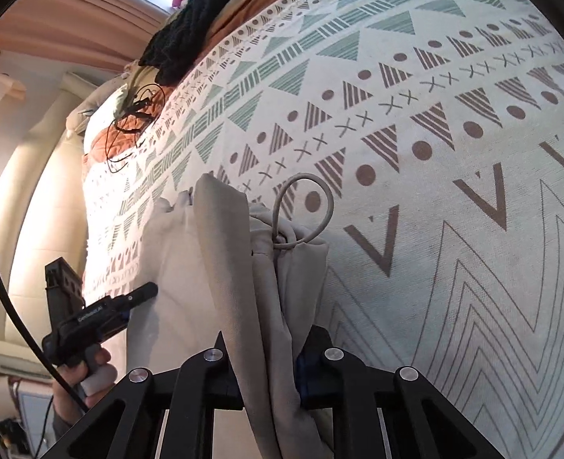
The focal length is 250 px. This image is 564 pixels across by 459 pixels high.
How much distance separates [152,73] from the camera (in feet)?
2.732

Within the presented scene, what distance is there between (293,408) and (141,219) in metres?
0.487

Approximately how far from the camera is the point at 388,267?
131mm

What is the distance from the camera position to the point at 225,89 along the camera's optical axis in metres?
0.395

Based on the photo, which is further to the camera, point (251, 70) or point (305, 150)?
point (251, 70)

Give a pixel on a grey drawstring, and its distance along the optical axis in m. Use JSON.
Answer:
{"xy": [308, 209], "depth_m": 0.182}

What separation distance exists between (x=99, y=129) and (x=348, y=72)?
1.100m

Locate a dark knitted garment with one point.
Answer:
[191,37]

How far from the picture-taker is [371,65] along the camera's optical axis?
0.630 ft

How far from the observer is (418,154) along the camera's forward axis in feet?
0.453

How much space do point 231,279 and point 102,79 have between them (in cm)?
196.2

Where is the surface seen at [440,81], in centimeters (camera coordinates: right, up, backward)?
(12.6, 11.8, -13.9)

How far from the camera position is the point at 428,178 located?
0.424 feet

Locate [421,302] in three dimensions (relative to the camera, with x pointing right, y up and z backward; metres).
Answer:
(0.075, -0.037, -0.112)

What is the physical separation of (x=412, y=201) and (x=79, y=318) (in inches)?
12.27

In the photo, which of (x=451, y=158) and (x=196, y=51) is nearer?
(x=451, y=158)

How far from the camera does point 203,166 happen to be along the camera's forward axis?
0.325 m

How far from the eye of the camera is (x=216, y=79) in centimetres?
45.0

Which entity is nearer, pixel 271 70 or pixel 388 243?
pixel 388 243
